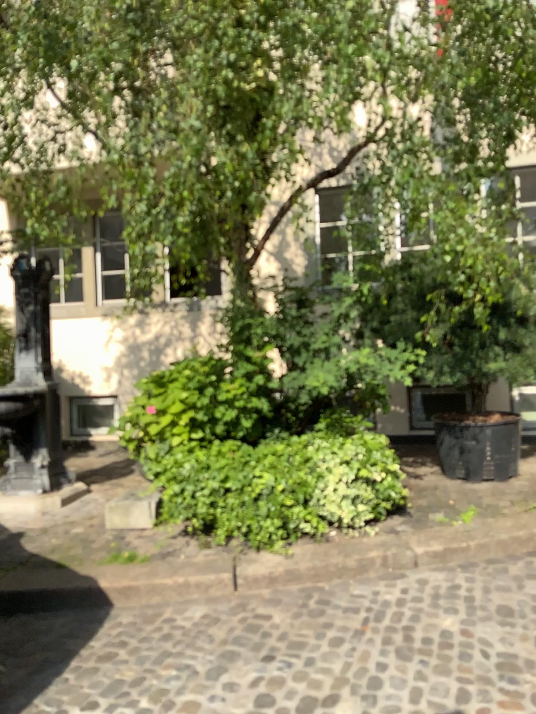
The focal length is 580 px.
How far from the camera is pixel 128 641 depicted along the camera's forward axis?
2818mm

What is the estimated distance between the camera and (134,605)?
10.6 ft

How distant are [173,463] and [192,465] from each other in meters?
0.16

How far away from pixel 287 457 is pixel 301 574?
75 cm

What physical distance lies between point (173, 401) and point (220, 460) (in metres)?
0.62

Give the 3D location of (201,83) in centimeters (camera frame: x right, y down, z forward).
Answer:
(-36, -143, 309)

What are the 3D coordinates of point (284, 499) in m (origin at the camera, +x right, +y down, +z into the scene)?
(0.10, 0.91, 3.68)

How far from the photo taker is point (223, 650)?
2.69 m

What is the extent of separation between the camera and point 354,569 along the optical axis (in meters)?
3.50

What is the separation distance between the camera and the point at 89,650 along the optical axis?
9.07 ft

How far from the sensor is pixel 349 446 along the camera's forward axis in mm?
3895

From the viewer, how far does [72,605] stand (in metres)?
3.32

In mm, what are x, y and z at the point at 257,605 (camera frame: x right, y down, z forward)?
(-65, 1332, 3109)

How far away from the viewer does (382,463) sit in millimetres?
4039

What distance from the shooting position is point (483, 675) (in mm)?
2350

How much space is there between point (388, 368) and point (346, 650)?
2.26 metres
